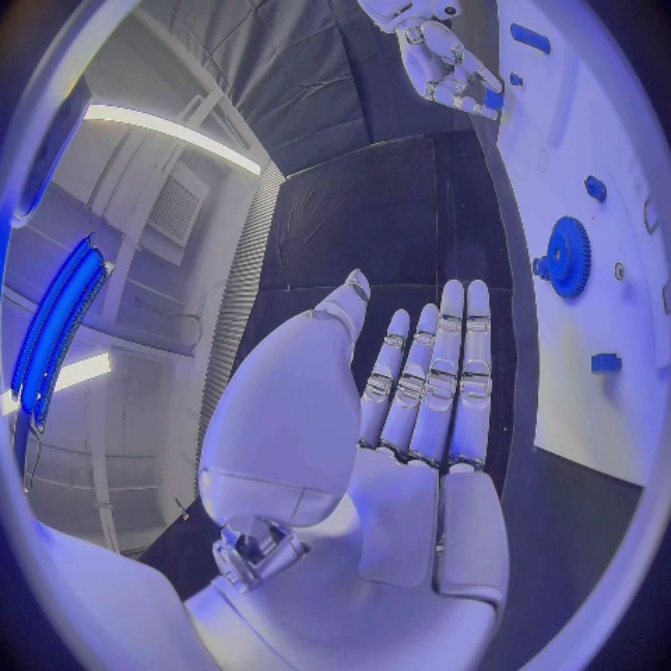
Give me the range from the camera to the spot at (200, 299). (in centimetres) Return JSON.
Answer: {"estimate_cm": 147.3}
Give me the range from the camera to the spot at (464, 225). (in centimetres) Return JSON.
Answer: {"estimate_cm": 64.8}
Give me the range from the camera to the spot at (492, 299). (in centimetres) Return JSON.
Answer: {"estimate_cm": 55.8}
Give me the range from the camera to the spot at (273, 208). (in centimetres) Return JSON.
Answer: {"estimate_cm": 132.5}
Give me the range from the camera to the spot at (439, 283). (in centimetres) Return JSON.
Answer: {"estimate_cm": 66.6}
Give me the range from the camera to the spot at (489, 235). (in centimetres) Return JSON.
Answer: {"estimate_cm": 58.9}
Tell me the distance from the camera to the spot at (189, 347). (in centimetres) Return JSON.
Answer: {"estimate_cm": 141.6}
